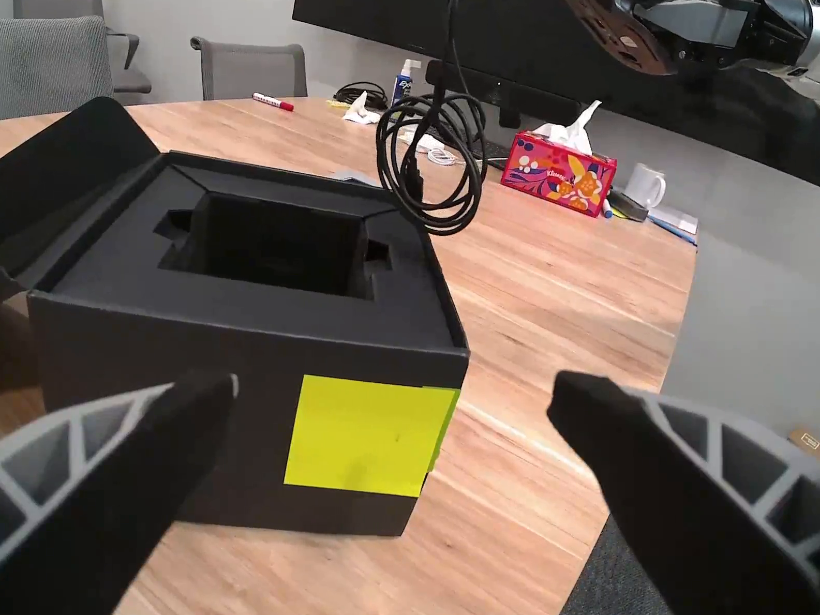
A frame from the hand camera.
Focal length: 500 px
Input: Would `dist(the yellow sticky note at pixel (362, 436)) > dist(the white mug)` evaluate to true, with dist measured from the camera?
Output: No.
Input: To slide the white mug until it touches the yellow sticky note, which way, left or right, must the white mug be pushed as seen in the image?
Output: Left.
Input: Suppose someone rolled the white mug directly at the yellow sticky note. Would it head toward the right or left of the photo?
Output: Left.
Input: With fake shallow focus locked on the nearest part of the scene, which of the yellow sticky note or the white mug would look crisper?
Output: The yellow sticky note.
